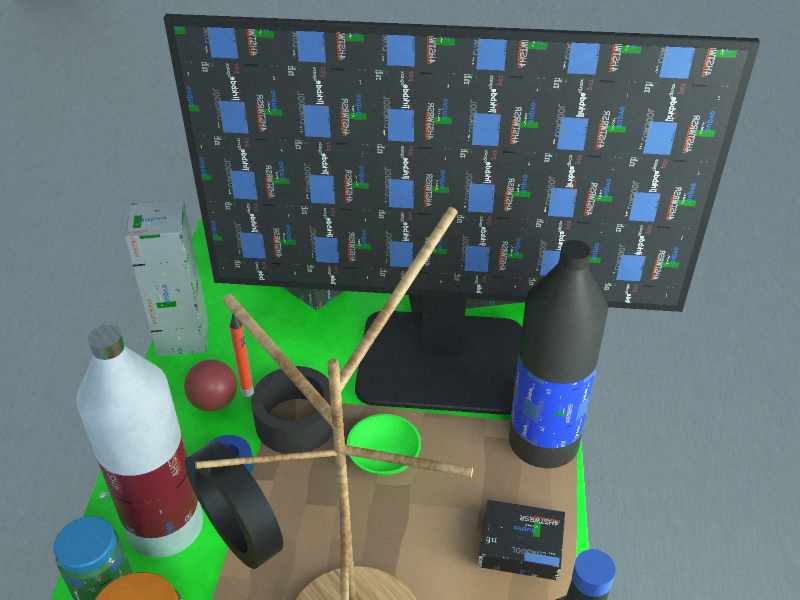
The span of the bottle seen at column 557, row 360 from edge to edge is 8.4cm.
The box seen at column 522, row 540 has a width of 8.7cm.
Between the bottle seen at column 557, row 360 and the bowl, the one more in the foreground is the bottle.
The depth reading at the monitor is 99.1cm.
